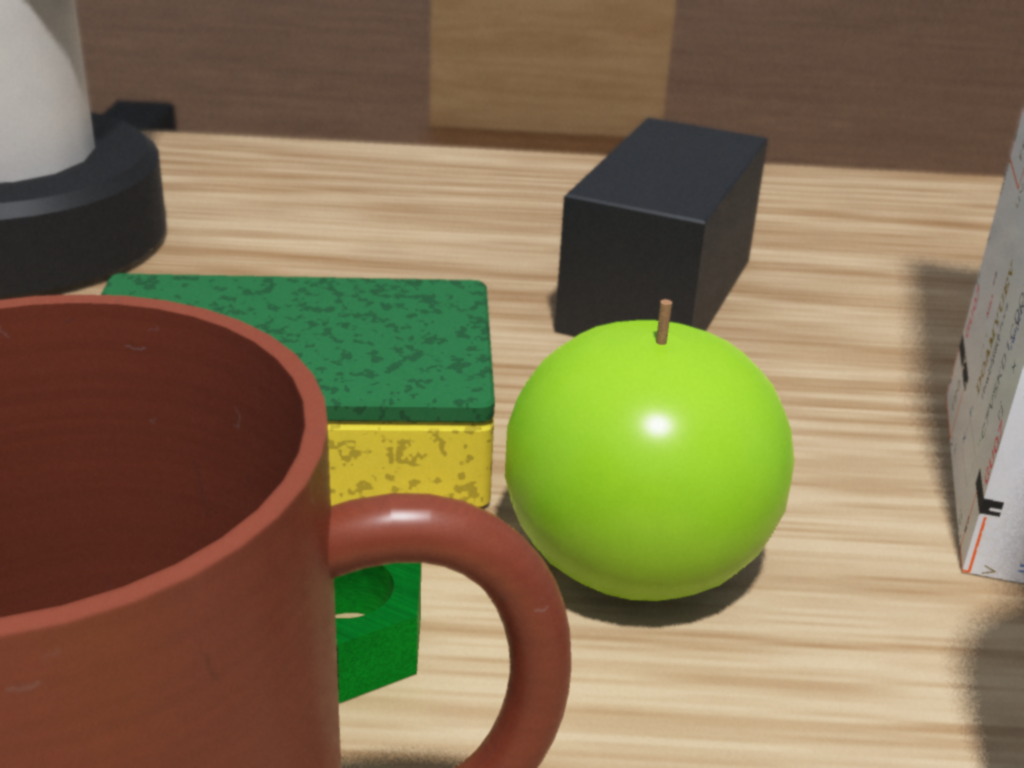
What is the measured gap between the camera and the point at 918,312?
434mm

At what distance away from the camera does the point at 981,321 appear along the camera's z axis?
0.341 meters

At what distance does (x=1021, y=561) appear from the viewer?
0.301 m

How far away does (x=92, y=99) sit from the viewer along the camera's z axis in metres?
2.669

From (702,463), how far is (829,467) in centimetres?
10.3

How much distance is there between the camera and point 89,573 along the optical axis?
21.8cm

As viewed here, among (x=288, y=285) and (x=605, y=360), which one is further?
(x=288, y=285)

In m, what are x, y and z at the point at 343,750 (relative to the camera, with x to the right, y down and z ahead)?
(-0.035, 0.075, 0.249)

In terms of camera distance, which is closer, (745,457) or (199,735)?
(199,735)

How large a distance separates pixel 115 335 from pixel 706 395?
0.412 feet

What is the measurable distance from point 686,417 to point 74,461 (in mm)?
123

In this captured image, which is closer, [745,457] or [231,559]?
[231,559]

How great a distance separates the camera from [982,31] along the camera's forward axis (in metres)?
3.555

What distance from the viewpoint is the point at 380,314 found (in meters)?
0.342

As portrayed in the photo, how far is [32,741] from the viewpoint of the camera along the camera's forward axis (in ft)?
0.444

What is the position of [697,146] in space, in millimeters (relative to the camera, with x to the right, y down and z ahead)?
(65, -84, 427)

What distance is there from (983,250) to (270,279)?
0.290 metres

